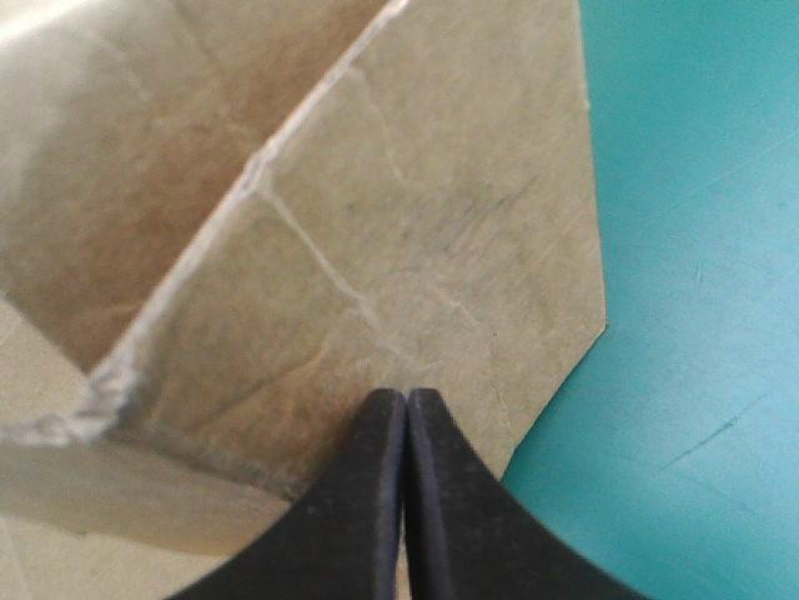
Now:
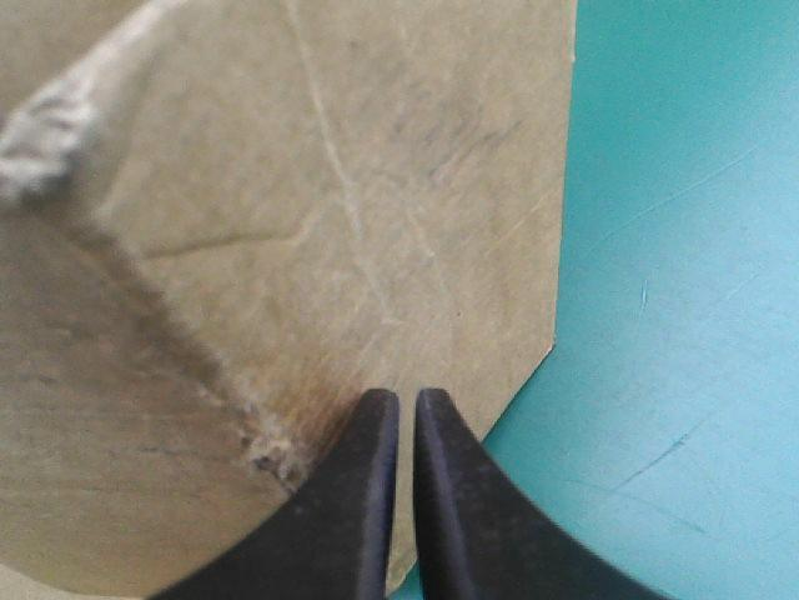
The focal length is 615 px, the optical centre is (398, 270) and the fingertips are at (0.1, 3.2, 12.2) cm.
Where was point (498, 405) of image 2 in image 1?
[549, 389]
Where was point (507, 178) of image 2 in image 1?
[529, 220]
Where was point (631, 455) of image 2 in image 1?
[680, 434]
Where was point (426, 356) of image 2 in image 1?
[463, 379]
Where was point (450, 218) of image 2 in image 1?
[472, 271]
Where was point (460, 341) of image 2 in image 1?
[499, 355]
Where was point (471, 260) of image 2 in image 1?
[501, 291]
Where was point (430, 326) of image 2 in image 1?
[464, 355]
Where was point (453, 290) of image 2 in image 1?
[486, 320]
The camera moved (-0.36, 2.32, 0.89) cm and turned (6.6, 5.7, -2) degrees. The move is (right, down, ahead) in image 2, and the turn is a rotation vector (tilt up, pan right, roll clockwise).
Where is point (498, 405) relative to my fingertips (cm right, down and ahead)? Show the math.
Same point in image 1: (549, 389)
Lens distortion: small
Without the rotation = (549, 389) rotated by (-6.6, -5.7, 2) degrees = (483, 466)
Disparity in y = 466 - 405 = 61 px
Pixels from centre = 466 - 270 = 196 px
Depth = (focal length * move down - pixels from centre * move ahead) / disparity = (615 * 2.32 - 196 * 0.89) / 61 = (1426.8 - 174.44) / 61 = 1252.36 / 61 = 20.5 cm
Right of the camera = (x - centre x) * depth / focal length = (498 - 398) * 20.5 / 615 = 3.3 cm
Down from the camera = (y - centre y) * depth / focal length = (405 - 270) * 20.5 / 615 = 4.5 cm
From the fingertips = (right, down, depth) - fingertips = (3.3, 4.5, 20.5) - (0.1, 3.2, 12.2) = (3.2, 1.3, 8.3) cm
Is that point where the fingertips would close? no
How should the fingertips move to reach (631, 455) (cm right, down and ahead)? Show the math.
Same point in image 1: (680, 434)
Lens distortion: small
Without the rotation = (680, 434) rotated by (-6.6, -5.7, 2) degrees = (611, 513)
Disparity in y = 513 - 455 = 58 px
Pixels from centre = 513 - 270 = 243 px
Depth = (focal length * move down - pixels from centre * move ahead) / disparity = (615 * 2.32 - 243 * 0.89) / 58 = (1426.8 - 216.27) / 58 = 1210.53 / 58 = 20.9 cm
Right of the camera = (x - centre x) * depth / focal length = (631 - 398) * 20.9 / 615 = 7.9 cm
Down from the camera = (y - centre y) * depth / focal length = (455 - 270) * 20.9 / 615 = 6.3 cm
From the fingertips = (right, down, depth) - fingertips = (7.9, 6.3, 20.9) - (0.1, 3.2, 12.2) = (7.8, 3.1, 8.7) cm
Is that point where the fingertips would close? no
